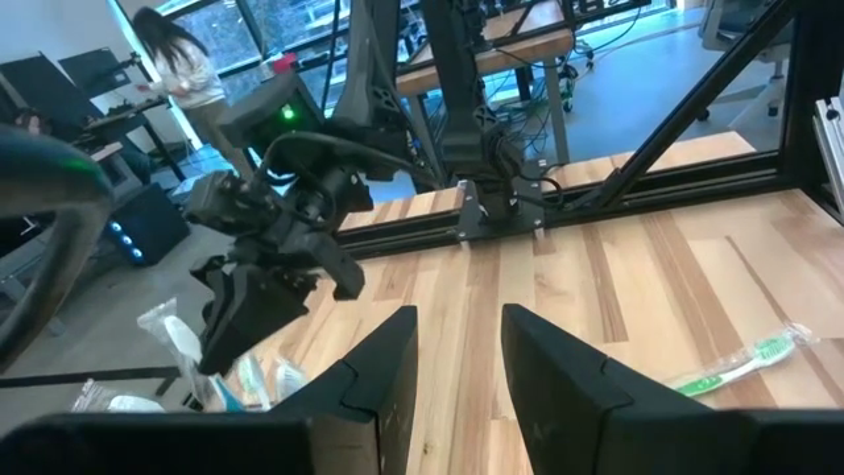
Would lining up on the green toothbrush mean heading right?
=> Yes.
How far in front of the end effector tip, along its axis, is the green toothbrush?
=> 207 millimeters.
